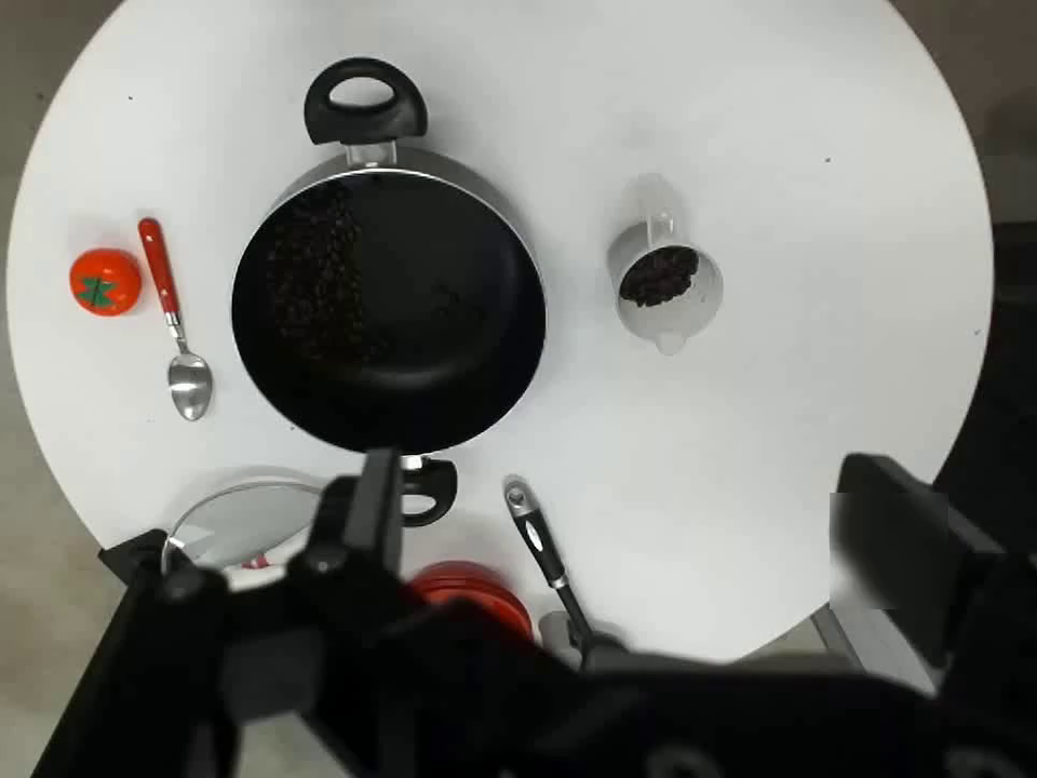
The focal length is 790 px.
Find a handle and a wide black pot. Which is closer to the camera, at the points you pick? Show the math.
Handle: at (358, 125), depth ≈ 53.8 cm
Wide black pot: at (386, 306), depth ≈ 72.0 cm
Depths: 53.8 < 72.0
Answer: handle
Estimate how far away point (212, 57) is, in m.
0.625
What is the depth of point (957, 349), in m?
0.737
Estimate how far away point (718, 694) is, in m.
0.092
